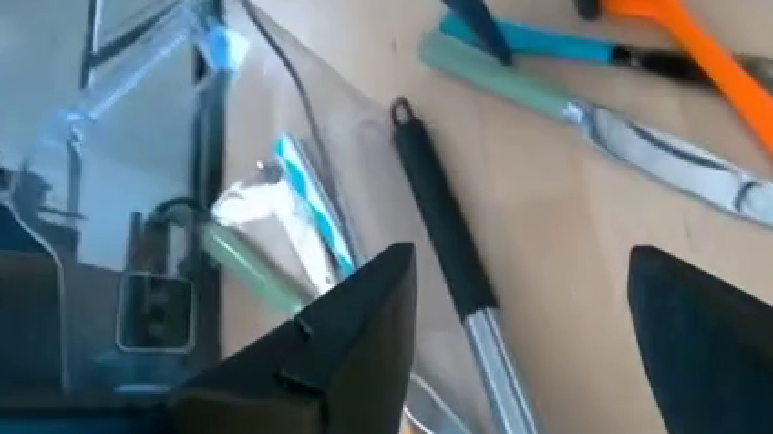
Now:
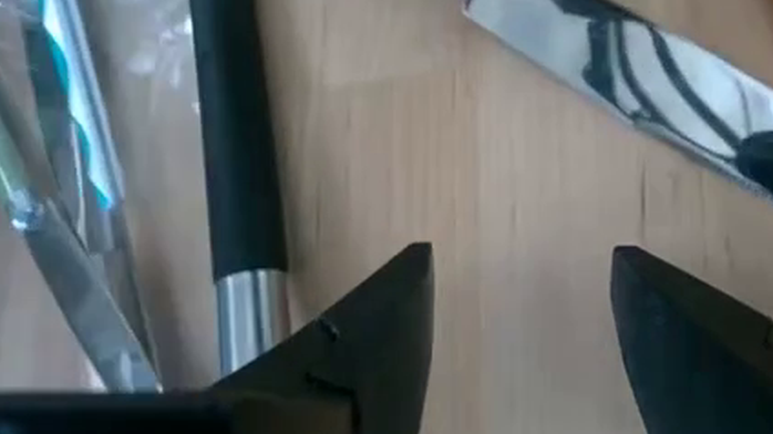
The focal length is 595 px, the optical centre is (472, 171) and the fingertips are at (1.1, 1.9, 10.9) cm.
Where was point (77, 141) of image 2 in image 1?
[332, 263]
